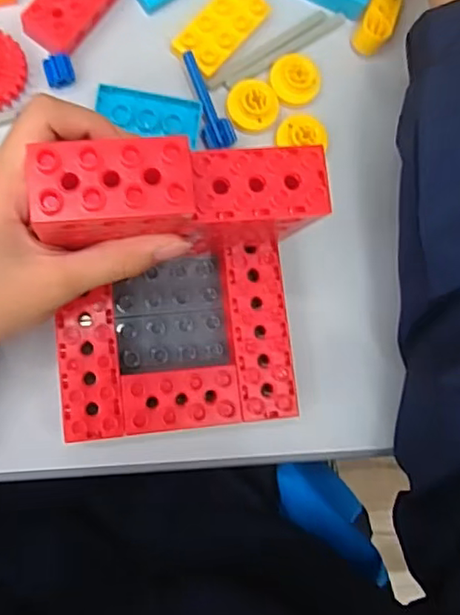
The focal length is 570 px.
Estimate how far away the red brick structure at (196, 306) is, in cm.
27.3
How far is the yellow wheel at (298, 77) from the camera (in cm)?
35.8
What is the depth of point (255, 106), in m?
0.348
